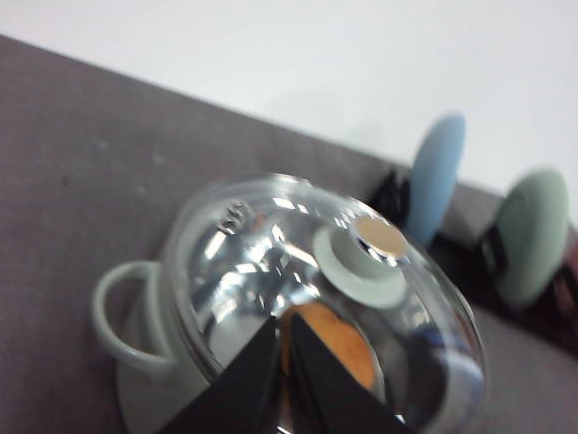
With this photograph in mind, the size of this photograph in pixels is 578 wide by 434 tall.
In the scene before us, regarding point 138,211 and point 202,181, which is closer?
point 138,211

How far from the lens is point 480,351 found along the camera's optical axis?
343 millimetres

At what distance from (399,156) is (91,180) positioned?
0.602m

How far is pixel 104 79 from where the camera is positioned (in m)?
0.684

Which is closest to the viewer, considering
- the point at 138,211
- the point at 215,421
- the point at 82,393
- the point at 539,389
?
the point at 215,421

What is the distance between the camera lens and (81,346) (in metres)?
0.367

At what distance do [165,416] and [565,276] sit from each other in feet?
2.146

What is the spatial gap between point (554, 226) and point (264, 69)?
480 millimetres

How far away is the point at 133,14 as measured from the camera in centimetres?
65.7

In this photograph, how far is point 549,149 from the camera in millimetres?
964

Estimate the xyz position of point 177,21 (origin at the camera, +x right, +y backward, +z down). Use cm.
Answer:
(-16.4, -67.3, -28.6)

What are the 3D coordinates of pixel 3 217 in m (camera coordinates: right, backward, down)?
(-0.264, -0.425, 0.000)

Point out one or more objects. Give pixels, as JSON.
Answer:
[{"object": "potato", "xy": [330, 342]}, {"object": "glass lid", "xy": [259, 268]}, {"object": "looped side handle", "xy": [122, 319]}]

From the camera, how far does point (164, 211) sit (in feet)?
1.714

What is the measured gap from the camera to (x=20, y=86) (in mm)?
582

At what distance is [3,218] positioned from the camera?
1.391ft

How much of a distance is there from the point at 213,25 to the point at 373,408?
695mm

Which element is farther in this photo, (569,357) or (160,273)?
(569,357)
